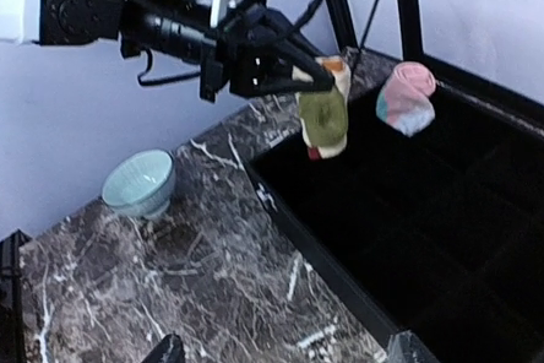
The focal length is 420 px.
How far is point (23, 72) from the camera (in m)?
0.55
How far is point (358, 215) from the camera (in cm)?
39.1
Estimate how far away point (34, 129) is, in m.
0.59
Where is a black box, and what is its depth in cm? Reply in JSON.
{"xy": [479, 233], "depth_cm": 33.1}
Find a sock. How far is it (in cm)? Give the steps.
Position in the image: (403, 106)
Edge pixels: (392, 127), (428, 71)
Size in pixels = √((428 - 392)² + (127 - 71)²) = 67 px
Physical size ≈ 7.6 cm
Depth = focal length · physical size / size in pixels = 420 · 7.6 / 67 = 47.6 cm
